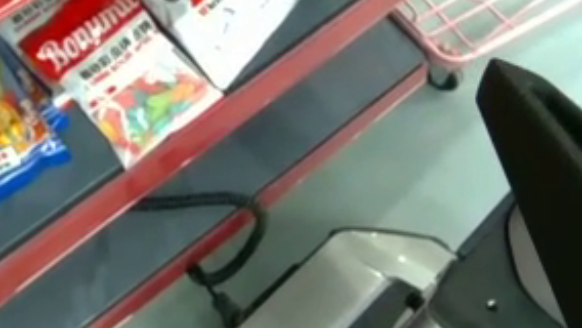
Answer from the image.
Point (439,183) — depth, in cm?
132.6cm
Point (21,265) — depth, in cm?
59.6cm
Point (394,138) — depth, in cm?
132.7cm
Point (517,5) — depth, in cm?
144.4cm
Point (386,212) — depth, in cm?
128.0cm
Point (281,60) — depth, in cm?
72.6cm
